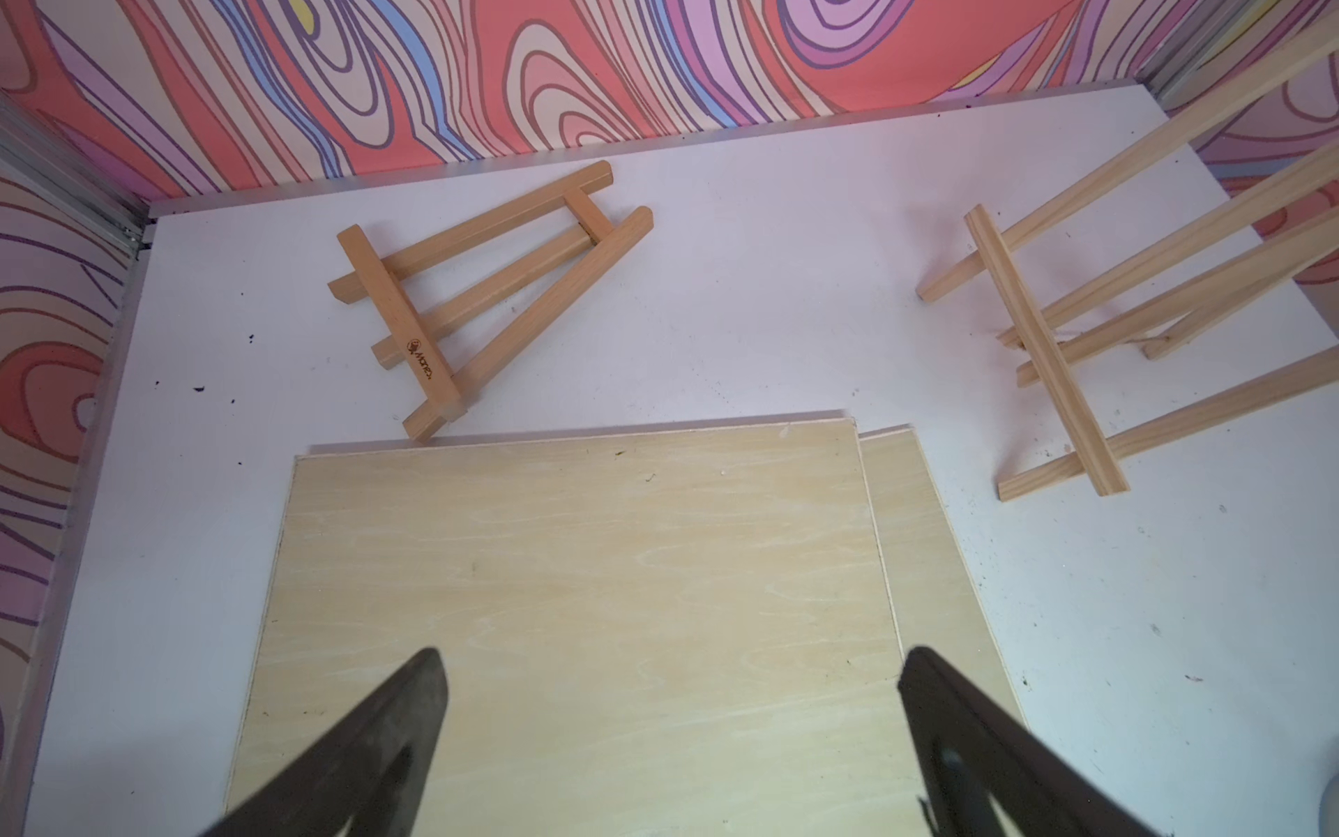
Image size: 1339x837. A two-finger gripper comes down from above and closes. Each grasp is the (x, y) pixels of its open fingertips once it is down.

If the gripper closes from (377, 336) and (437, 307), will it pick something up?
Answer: Yes

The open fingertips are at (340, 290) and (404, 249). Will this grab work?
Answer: No

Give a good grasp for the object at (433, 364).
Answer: [[388, 345], [437, 317]]

